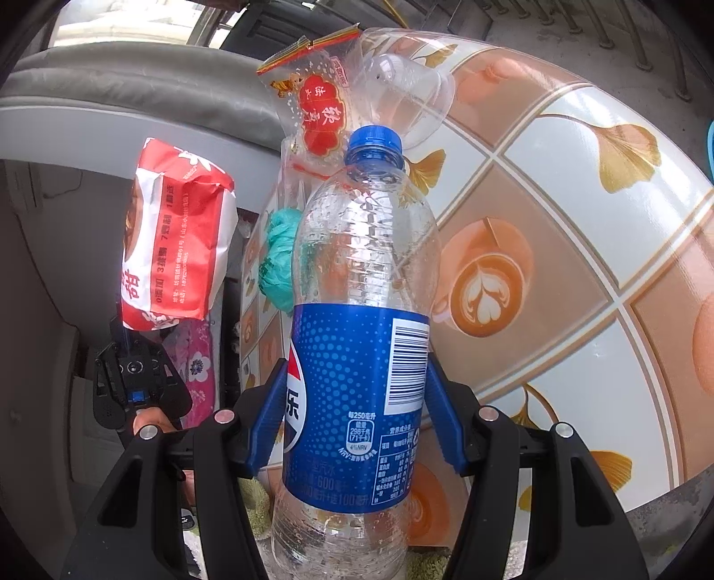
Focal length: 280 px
<question>i need the depth for the surface at (513, 102)
Answer in mm. Leave out the unit.</question>
<answer>103</answer>
<question>The surface at (301, 440) — depth (mm)? Leave out the unit.</question>
<answer>85</answer>
<question>please estimate depth for the surface at (334, 200)
Answer in mm. Leave out the unit.</question>
<answer>104</answer>
<question>Answer this for the image: the surface at (484, 300) closer to the camera than the surface at (445, 117)? (yes/no)</question>
<answer>Yes.</answer>
<question>camera to the surface at (534, 361) longer than camera to the surface at (180, 466)? (yes/no)</question>
<answer>Yes.</answer>
